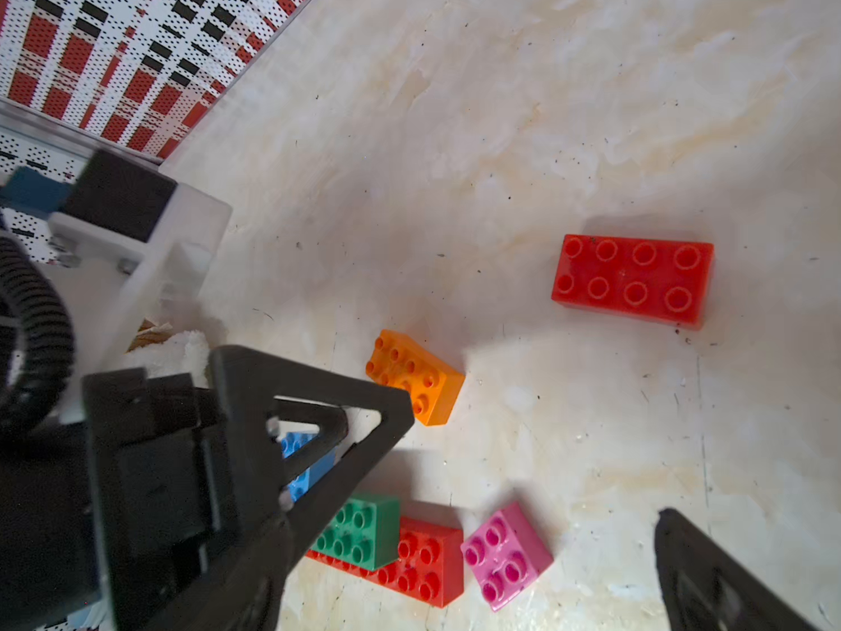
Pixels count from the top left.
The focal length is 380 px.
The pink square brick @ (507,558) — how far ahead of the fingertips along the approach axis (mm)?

54mm

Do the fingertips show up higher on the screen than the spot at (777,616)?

yes

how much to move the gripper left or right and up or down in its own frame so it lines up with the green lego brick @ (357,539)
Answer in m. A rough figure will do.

0.06m to the left; 0.11m down

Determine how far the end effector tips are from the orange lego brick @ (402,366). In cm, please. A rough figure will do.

15cm

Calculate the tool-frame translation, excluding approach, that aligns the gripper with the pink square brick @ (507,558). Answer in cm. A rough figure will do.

2cm to the right; 9cm down

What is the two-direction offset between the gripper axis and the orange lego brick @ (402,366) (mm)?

41mm to the left; 44mm down

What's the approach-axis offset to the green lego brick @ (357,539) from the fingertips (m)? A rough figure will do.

0.08m

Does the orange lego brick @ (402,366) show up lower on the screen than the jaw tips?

no

